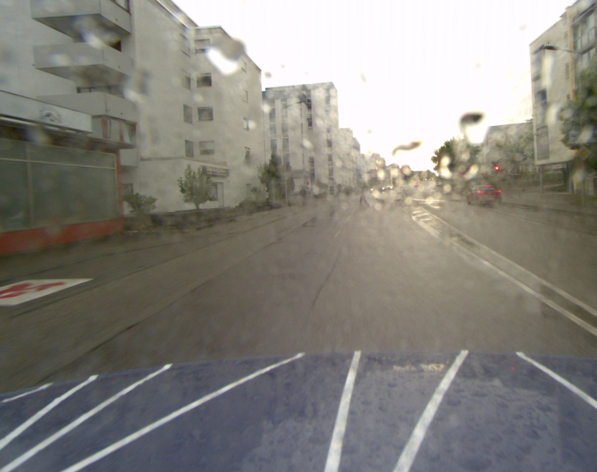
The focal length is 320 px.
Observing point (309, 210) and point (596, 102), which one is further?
point (309, 210)

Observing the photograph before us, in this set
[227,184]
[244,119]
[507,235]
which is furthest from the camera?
[244,119]

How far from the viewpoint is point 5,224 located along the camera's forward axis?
32.2 ft

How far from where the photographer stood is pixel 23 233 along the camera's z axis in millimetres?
10172

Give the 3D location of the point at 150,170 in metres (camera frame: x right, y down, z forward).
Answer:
(-8.80, -4.14, 21.22)

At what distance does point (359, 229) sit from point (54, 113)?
10.0 meters

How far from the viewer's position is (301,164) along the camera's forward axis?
56.5m

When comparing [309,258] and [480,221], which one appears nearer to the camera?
[309,258]

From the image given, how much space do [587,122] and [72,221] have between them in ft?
77.9

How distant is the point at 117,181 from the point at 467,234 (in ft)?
41.9

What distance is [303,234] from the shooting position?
38.7 ft

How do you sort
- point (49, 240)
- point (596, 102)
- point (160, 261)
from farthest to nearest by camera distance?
point (596, 102) > point (49, 240) > point (160, 261)

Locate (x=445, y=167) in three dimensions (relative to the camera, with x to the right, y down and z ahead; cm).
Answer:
(2815, -1282, 5526)

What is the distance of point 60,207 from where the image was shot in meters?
11.1

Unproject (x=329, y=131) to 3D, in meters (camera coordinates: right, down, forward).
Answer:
(6.52, -21.39, 62.51)

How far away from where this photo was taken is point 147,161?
21.1 m

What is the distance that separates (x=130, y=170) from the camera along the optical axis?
70.5 ft

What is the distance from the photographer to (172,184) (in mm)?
20985

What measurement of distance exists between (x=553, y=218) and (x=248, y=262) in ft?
45.0

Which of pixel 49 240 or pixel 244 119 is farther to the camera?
pixel 244 119

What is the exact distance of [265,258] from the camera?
8.21 m

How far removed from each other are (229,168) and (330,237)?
58.2 ft

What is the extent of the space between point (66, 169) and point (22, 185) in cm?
137
